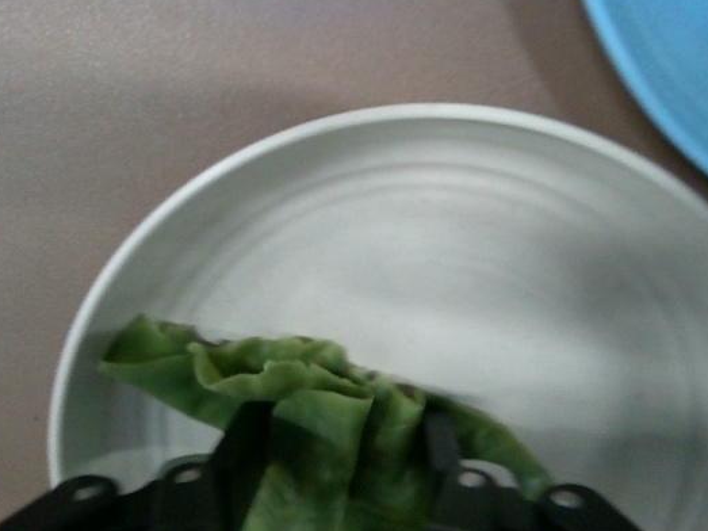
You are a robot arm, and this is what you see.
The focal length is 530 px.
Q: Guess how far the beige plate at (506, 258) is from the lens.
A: 139 mm.
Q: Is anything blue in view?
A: Yes, there is a blue object in the top right corner.
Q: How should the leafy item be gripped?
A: Grip it gently, since a soft, wrinkled leaf can tear or crush easily.
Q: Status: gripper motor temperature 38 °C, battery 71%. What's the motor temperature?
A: The gripper motor temperature is 38 °C.
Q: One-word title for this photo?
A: Lettuce
